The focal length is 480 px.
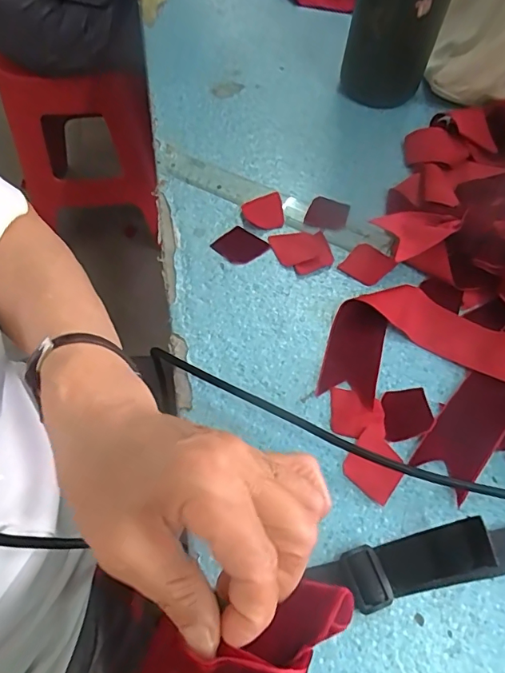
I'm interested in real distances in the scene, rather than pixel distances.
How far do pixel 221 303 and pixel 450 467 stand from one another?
0.626 feet

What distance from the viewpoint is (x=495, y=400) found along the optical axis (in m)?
0.321

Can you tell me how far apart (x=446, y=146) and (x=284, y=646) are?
0.426 meters

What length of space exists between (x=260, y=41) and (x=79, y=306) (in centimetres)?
43.7

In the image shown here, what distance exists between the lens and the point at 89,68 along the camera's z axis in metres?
0.843

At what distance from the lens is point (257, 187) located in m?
0.422

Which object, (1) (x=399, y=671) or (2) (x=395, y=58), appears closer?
(1) (x=399, y=671)

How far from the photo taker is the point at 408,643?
0.253m

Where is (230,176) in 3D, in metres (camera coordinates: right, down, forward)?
(-0.020, -0.143, 0.426)

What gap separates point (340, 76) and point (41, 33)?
1.833 feet

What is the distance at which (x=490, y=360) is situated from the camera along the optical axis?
13.16 inches

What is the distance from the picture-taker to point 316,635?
0.591ft

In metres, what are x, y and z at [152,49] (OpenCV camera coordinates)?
(-0.109, -0.312, 0.521)

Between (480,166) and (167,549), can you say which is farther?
(480,166)

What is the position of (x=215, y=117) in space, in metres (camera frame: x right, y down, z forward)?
(-0.037, -0.216, 0.472)

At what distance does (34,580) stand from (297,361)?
229mm

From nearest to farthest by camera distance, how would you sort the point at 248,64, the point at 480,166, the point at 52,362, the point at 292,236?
the point at 52,362 → the point at 292,236 → the point at 480,166 → the point at 248,64

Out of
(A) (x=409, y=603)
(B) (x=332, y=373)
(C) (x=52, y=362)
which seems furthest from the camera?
(B) (x=332, y=373)

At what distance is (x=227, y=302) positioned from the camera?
1.175 ft

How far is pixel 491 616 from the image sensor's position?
10.25 inches

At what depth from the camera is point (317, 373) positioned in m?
0.330

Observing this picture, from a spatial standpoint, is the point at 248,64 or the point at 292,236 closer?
the point at 292,236

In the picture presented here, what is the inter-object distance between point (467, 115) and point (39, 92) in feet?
2.729
